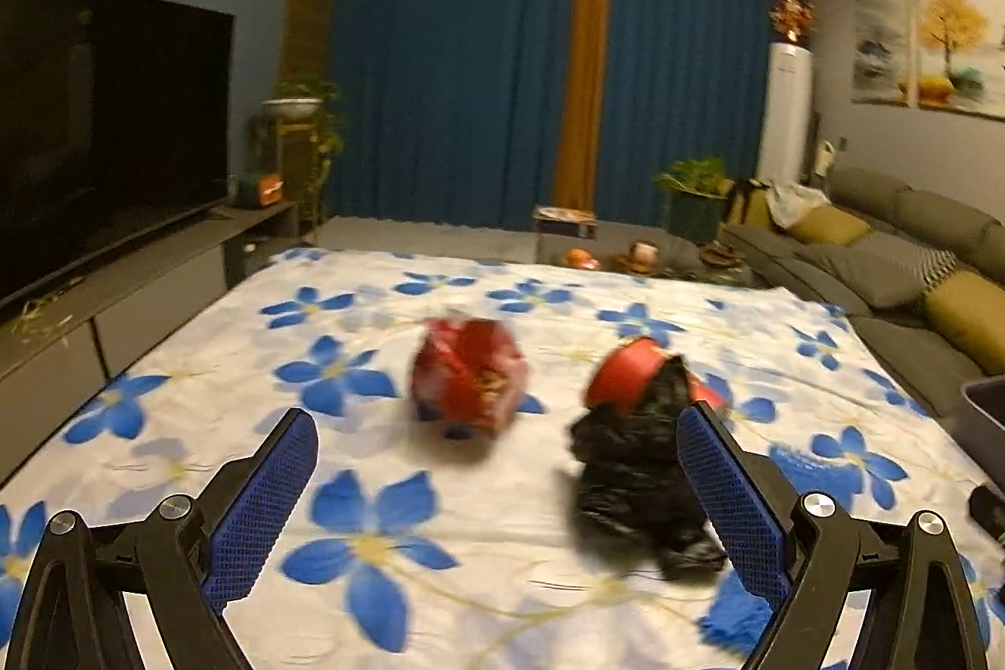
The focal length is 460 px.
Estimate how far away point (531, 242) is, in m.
3.037
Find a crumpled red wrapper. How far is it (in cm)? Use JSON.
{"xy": [470, 384], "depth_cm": 26.7}
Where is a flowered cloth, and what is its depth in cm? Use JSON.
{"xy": [383, 562], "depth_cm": 19.1}
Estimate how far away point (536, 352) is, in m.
0.408
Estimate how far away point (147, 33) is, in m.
0.996
